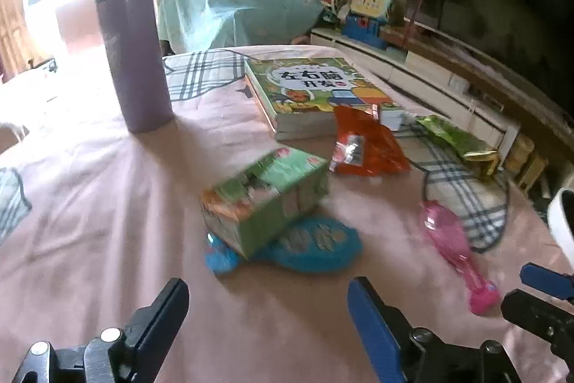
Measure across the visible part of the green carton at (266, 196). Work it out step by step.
True size ≈ 5.1 cm
Edge pixels: (246, 167), (289, 227)
Apparent size = √((289 − 246)² + (227 − 167)²) = 74 px
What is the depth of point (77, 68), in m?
2.13
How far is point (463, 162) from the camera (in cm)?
24.9
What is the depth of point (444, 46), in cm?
87.6
